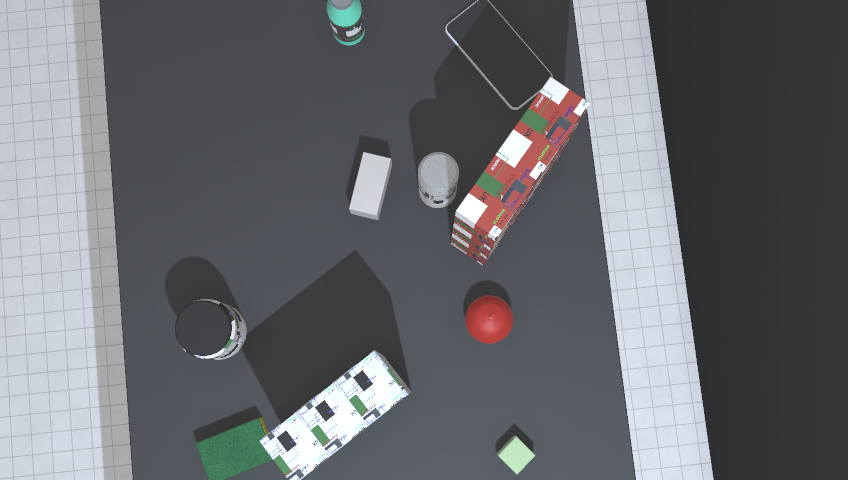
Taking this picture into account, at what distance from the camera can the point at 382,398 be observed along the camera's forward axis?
1218 mm

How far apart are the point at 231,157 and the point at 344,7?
0.902ft

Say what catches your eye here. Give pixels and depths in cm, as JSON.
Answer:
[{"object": "cube", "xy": [515, 454], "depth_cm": 139.9}, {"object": "box", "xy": [516, 170], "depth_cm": 119.3}]

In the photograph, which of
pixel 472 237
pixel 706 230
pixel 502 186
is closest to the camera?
pixel 502 186

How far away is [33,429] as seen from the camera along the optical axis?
2.098 metres

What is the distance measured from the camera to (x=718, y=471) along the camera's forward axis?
2.036m

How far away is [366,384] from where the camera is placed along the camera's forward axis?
4.004 feet

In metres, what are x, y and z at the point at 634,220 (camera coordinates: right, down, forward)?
(0.430, -0.040, 2.149)

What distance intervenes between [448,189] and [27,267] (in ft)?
3.804

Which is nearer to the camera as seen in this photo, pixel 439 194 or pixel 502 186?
pixel 502 186

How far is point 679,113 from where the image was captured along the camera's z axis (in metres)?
2.039

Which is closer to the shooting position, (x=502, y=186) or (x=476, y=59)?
(x=502, y=186)

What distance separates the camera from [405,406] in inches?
56.82

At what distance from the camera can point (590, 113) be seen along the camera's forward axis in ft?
7.150

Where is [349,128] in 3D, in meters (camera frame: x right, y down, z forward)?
(-0.106, -0.159, 1.495)

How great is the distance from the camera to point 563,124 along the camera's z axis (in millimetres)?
1200

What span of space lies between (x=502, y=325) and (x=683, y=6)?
846 mm

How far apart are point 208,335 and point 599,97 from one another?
1135 mm
